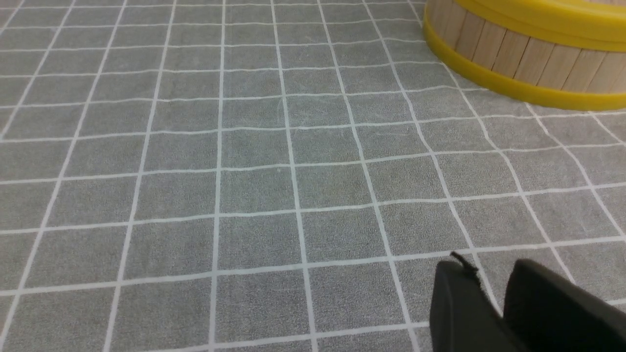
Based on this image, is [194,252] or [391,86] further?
[391,86]

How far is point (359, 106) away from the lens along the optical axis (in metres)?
0.331

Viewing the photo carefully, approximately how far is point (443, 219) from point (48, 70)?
12.42 inches

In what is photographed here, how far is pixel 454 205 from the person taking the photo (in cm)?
26.6

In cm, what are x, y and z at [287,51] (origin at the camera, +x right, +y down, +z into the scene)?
(-2.4, -11.2, 38.2)

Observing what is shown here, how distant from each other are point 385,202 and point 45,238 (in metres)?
0.189

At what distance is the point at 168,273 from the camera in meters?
0.225

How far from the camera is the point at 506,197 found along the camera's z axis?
10.70 inches

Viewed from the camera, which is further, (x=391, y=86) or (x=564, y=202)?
(x=391, y=86)

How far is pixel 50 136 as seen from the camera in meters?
0.293

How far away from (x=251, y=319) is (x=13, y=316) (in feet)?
0.361

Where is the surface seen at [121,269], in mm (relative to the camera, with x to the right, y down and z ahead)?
(-99, 45, 225)

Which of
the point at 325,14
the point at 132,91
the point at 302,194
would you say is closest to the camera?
the point at 302,194

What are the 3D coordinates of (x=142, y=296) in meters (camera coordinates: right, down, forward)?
(-0.084, 0.056, 0.216)

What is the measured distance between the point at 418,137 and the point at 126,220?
195 mm

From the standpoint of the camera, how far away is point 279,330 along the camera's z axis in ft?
0.677

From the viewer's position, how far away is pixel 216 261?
0.231 meters

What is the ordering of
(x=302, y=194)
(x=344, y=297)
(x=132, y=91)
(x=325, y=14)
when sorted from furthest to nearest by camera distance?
(x=325, y=14) > (x=132, y=91) > (x=302, y=194) > (x=344, y=297)

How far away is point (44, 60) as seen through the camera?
1.167 ft

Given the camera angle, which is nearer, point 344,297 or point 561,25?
point 344,297

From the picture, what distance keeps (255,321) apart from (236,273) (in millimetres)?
29

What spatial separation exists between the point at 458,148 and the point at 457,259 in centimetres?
9.5

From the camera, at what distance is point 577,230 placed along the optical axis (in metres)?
0.256
